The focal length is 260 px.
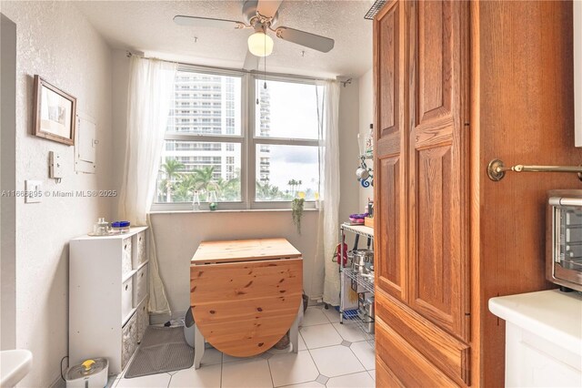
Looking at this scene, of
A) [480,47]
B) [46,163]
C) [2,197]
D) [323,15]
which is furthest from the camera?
[323,15]

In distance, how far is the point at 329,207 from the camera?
110 inches

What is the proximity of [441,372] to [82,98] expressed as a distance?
8.73 ft

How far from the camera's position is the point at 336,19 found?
76.5 inches

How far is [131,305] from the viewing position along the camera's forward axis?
2.05 metres

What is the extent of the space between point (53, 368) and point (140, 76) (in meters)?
2.30

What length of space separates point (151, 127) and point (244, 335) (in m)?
1.95

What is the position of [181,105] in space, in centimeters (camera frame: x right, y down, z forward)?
(-111, -90, 267)

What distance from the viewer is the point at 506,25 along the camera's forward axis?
0.77m

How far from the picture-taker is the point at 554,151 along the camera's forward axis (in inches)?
32.4

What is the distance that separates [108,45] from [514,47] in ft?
9.48

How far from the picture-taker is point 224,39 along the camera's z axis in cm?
220

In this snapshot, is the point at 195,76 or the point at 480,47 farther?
the point at 195,76

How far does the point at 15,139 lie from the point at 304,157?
226cm

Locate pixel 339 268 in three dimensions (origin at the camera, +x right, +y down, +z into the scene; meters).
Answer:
(0.49, 0.74, 2.64)

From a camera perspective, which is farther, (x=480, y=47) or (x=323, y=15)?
(x=323, y=15)

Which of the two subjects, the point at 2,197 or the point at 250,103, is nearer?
the point at 2,197

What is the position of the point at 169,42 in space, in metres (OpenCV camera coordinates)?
(-1.03, -1.29, 2.24)

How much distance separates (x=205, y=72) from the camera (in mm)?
2701

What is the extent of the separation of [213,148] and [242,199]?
608mm

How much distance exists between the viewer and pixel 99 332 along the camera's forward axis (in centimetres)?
179

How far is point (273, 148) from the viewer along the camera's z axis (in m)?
2.89

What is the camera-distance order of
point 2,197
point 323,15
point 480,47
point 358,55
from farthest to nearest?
point 358,55
point 323,15
point 2,197
point 480,47
